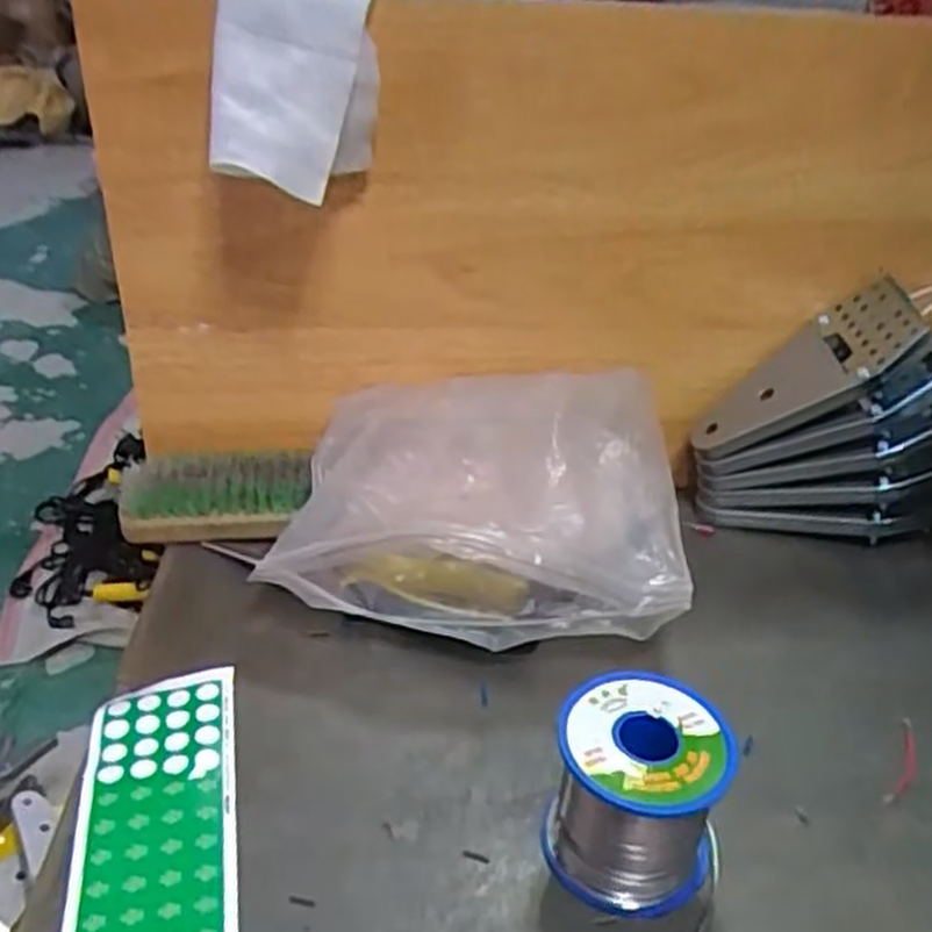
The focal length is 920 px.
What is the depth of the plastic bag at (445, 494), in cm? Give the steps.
Edge pixels: (252, 569), (681, 535)
Physical size ~ 22.8 cm
Apparent size = sqrt((681 - 252)**2 + (569 - 535)**2) = 430 px
Depth = focal length * physical size / apparent size = 920 * 22.8 / 430 = 48.8 cm
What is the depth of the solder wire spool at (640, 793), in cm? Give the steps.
Edge pixels: (640, 672), (640, 917)
Physical size ~ 9.6 cm
Apparent size = 917 - 672 = 245 px
Depth = focal length * physical size / apparent size = 920 * 9.6 / 245 = 36.0 cm
